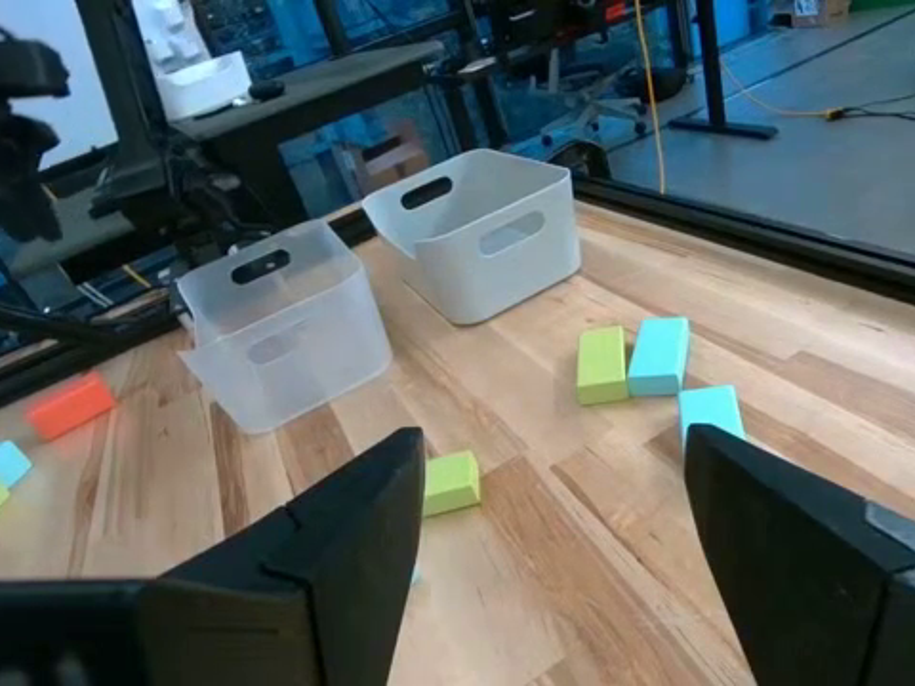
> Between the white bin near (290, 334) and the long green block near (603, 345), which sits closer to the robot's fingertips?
The long green block
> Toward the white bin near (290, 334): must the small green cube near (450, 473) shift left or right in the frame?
Left
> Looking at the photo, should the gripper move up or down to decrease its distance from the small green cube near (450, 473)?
Down
